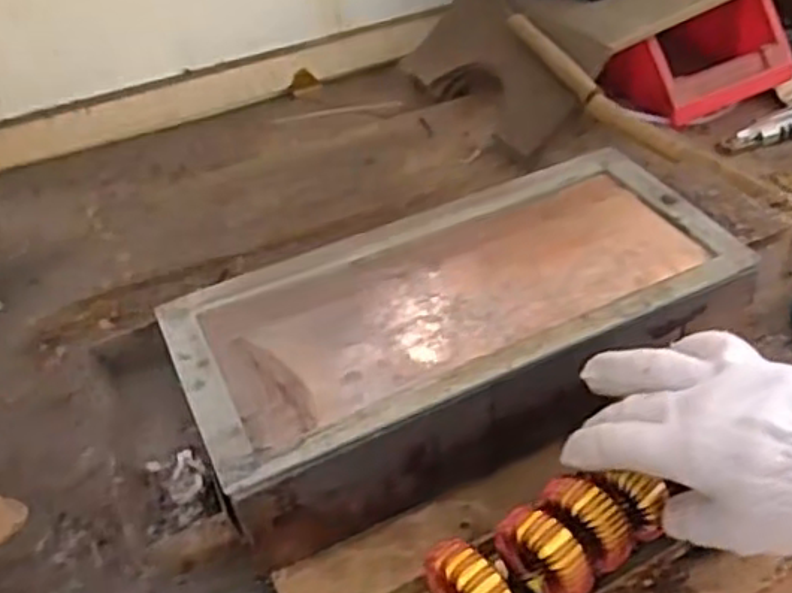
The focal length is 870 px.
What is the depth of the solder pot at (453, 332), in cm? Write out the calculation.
Endpoints: (207, 453), (741, 241)
Real span ≈ 36.3 cm
Span in pixels = √((741 − 207)² + (453 − 241)²) = 575 px
Depth = focal length × real span / span in pixels = 870 × 36.3 / 575 = 54.9 cm
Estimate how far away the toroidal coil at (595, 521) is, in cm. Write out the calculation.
Endpoints: (554, 477), (624, 564)
Real span ≈ 5.7 cm
Span in pixels = √((624 − 554)² + (564 − 477)²) = 112 px
Depth = focal length × real span / span in pixels = 870 × 5.7 / 112 = 44.3 cm
